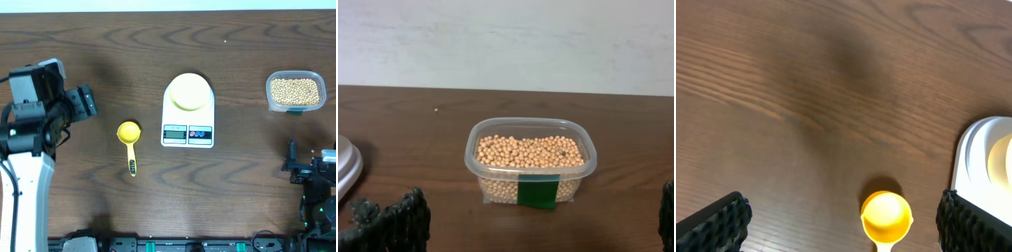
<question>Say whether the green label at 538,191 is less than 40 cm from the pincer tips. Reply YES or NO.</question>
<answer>YES</answer>
